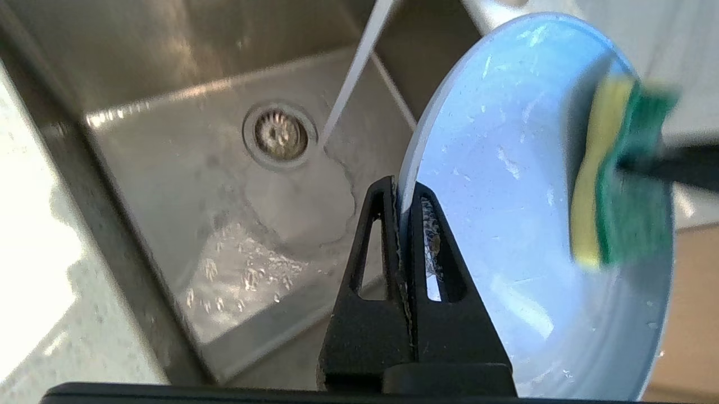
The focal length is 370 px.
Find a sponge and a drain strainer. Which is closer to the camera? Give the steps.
Sponge: pixel (620, 214), depth ≈ 19.2 cm
Drain strainer: pixel (278, 128), depth ≈ 54.5 cm
Depths: 19.2 < 54.5
Closer: sponge
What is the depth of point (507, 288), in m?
0.175
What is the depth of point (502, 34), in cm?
14.2
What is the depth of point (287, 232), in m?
0.516
